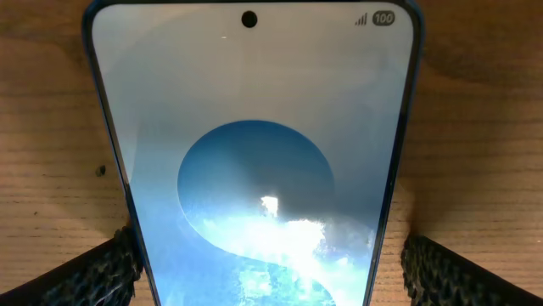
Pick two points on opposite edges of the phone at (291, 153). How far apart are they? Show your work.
Real size ≈ 8.0 cm
Endpoints: (114, 153), (400, 153)
Size in pixels = 400 − 114 = 286 px
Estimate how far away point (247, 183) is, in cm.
7.7
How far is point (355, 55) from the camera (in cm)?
6.6
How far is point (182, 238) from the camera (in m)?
0.09
